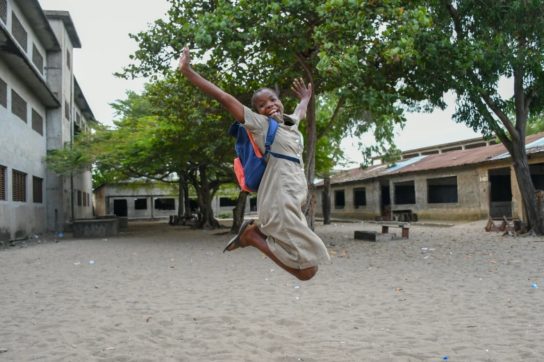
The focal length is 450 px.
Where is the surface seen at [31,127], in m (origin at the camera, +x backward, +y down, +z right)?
(-17.45, -2.06, -9.31)

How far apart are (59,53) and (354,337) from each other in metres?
20.3

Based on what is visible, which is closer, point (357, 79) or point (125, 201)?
point (357, 79)

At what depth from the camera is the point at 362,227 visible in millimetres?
21625

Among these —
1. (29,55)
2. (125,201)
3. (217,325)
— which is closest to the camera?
(217,325)

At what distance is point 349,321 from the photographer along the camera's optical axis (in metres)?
5.29

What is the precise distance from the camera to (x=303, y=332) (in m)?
4.85

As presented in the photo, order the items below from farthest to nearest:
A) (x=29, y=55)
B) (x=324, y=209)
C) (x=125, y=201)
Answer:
(x=125, y=201)
(x=324, y=209)
(x=29, y=55)

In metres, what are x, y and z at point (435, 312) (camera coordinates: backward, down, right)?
(-5.58, 1.63, 2.02)

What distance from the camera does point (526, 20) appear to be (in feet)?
36.6

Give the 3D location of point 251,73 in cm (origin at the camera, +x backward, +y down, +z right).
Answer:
(-1190, -283, -55)

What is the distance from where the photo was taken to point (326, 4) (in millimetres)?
8141

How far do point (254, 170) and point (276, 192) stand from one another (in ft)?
0.78

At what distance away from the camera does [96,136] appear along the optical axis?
58.7ft

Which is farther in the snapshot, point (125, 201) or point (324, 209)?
point (125, 201)

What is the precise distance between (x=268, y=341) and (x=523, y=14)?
10674mm

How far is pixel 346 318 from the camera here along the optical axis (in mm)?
5410

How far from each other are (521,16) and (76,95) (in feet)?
75.2

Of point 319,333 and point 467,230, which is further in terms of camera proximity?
point 467,230

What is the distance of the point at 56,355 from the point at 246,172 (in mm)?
2680

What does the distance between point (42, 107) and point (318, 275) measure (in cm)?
1621

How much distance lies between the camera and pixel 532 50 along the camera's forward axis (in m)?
11.9

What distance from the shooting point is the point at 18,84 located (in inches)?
627
